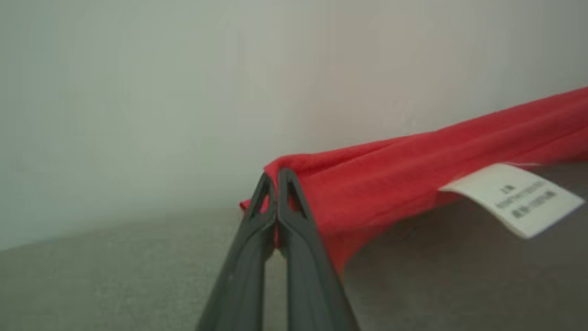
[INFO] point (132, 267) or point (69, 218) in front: point (132, 267)
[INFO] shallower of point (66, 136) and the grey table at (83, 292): grey table at (83, 292)
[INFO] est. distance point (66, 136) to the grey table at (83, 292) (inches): 10.4
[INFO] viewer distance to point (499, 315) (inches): 6.3
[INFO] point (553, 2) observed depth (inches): 16.4
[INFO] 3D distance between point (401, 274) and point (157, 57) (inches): 13.7
